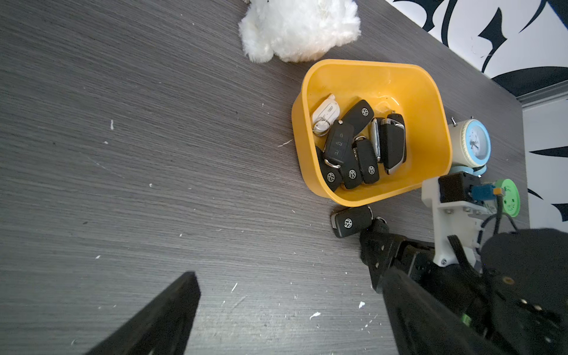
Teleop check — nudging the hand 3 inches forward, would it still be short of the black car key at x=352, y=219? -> Yep.
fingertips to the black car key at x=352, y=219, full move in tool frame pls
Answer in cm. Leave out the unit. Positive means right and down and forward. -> [+8.9, +9.3, +15.7]
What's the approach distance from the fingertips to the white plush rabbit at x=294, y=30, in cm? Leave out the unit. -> 20.8
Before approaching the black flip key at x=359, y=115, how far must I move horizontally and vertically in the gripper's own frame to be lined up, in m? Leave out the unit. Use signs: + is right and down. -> [+0.109, -0.023]
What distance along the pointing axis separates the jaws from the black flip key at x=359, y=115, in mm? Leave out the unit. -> 245
